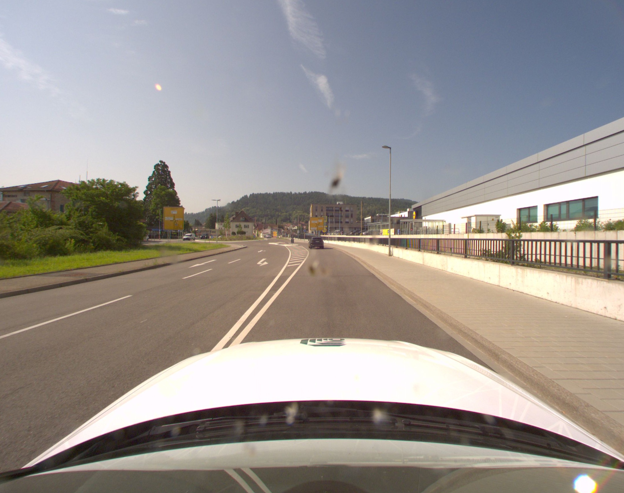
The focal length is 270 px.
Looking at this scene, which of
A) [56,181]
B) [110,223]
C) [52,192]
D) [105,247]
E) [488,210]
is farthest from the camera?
[56,181]

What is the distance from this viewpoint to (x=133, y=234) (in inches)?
1115

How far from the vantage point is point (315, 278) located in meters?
10.0

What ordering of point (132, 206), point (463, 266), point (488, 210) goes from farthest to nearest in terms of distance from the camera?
point (488, 210) > point (132, 206) > point (463, 266)

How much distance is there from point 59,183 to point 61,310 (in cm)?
6091

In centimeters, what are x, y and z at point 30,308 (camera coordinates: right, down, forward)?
(-644, 139, 646)

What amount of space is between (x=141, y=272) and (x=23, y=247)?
7.96 m

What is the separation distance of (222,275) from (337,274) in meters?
4.78

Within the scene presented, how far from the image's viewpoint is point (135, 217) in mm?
28219

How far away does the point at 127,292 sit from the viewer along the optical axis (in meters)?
7.99

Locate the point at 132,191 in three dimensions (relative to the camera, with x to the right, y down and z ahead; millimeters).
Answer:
(-17863, -5442, 27398)

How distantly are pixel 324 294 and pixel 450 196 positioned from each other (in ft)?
131

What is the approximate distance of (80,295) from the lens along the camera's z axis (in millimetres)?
7753

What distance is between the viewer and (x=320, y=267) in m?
13.9

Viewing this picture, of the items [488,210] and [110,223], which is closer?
[110,223]

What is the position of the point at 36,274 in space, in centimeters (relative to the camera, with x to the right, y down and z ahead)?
(-1042, 103, 1062)

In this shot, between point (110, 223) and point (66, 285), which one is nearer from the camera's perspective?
point (66, 285)

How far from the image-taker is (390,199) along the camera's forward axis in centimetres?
1983

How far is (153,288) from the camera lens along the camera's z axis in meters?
8.69

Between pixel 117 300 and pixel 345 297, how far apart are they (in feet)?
18.9

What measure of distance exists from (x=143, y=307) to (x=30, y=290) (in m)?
5.07

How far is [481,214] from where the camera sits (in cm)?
3198
